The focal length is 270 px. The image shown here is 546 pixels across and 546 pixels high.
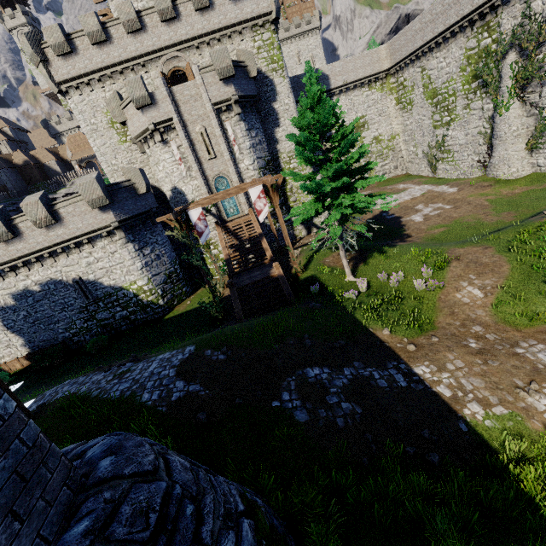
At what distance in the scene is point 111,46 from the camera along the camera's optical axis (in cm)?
2292

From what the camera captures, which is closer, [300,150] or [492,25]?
[300,150]

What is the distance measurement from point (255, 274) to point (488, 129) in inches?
1034

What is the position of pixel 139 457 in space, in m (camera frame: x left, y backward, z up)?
(1.72, -3.52, -2.38)

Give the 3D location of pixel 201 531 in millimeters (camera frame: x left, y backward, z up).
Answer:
(946, -3627, -3440)

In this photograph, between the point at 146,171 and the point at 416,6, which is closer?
the point at 146,171

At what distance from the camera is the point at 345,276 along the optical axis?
17.1 m

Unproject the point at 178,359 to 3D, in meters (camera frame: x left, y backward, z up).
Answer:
(3.69, -10.69, -3.39)

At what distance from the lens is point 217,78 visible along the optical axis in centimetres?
2194

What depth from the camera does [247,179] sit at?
25156 mm

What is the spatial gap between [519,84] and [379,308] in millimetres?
23510

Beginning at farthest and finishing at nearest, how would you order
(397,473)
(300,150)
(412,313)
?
(300,150) > (412,313) > (397,473)

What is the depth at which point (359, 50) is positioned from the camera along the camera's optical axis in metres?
65.6

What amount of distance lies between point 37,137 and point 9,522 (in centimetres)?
10314

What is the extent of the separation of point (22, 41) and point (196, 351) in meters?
29.5

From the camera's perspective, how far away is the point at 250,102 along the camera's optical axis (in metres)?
24.2

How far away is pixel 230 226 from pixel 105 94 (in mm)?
16554

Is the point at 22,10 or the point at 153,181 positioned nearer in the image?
the point at 153,181

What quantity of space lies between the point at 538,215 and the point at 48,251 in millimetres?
32945

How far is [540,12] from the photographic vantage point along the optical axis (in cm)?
1900

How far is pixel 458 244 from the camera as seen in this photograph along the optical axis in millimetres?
16172

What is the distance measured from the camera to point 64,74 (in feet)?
75.5

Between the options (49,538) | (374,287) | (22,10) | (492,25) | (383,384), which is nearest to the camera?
(49,538)
